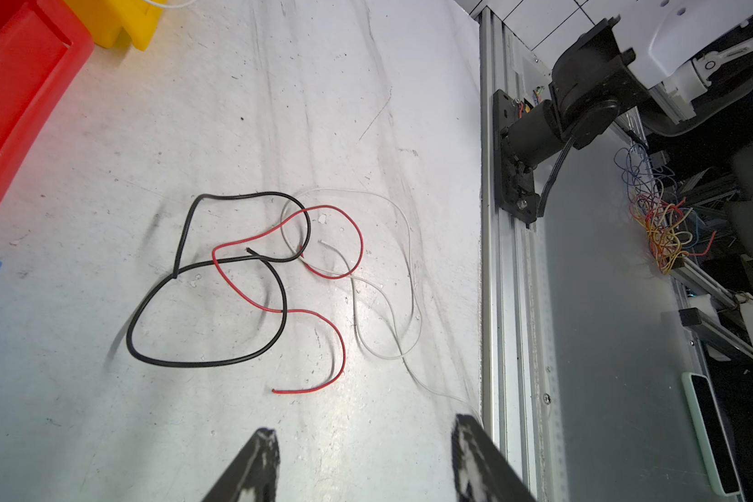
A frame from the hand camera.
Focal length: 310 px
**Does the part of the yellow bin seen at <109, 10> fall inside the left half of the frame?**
Yes

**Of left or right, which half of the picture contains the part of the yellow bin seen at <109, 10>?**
Left

